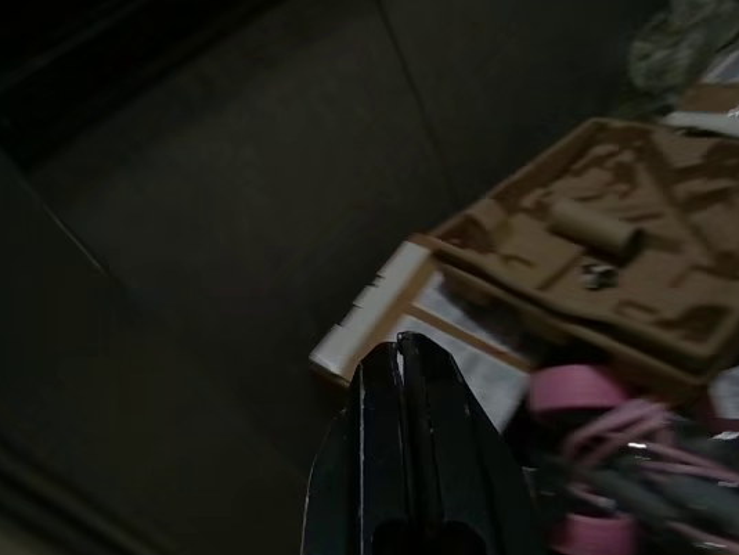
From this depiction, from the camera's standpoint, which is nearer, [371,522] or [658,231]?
[371,522]

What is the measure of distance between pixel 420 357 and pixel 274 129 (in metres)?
0.52

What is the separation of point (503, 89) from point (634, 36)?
1.029 ft

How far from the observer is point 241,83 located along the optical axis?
0.54 meters

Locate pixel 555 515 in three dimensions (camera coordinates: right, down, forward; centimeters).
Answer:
(16.0, 20.5, 48.6)

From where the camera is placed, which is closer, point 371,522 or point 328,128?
point 371,522

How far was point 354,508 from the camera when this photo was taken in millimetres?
69

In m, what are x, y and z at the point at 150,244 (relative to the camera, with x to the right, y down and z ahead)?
(-0.211, -0.032, 0.523)

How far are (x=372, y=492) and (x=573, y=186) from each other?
62.8 centimetres

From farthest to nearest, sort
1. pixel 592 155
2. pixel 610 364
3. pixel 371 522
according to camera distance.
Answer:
pixel 592 155 > pixel 610 364 > pixel 371 522

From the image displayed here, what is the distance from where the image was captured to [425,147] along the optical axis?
2.342 ft

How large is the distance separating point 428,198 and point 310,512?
2.254 feet

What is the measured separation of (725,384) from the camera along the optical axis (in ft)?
1.36

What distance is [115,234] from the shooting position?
0.50 m

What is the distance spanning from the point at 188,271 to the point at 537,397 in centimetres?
36.5

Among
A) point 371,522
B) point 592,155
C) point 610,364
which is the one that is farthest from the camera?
point 592,155

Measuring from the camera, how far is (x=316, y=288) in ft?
2.17

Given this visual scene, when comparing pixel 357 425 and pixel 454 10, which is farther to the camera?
pixel 454 10

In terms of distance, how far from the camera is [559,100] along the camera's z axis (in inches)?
33.89

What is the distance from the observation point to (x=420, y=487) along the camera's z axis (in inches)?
2.89

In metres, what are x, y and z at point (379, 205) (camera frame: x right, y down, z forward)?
(0.012, -0.090, 0.690)

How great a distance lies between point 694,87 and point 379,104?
369 mm

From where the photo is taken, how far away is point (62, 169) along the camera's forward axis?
454 mm
